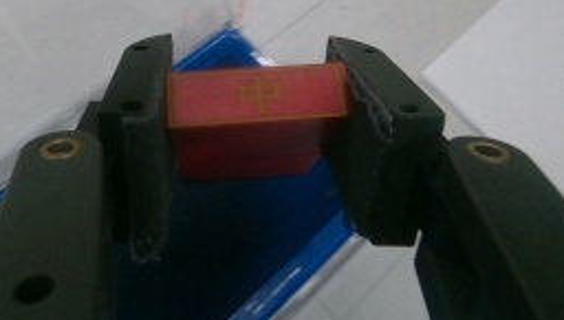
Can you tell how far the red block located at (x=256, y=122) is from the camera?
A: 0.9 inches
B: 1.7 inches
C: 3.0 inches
C
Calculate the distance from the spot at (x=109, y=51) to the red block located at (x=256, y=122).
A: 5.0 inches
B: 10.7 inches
A
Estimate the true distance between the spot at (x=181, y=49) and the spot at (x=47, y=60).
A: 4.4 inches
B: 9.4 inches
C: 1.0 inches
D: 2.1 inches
D
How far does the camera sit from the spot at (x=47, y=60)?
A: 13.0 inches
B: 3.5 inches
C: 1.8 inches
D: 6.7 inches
D
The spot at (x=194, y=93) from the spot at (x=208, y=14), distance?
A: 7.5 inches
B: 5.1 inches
B
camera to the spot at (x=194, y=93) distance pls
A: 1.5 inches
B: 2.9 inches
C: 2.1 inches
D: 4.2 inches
B
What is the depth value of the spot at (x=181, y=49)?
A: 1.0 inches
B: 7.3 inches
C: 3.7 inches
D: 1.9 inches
B
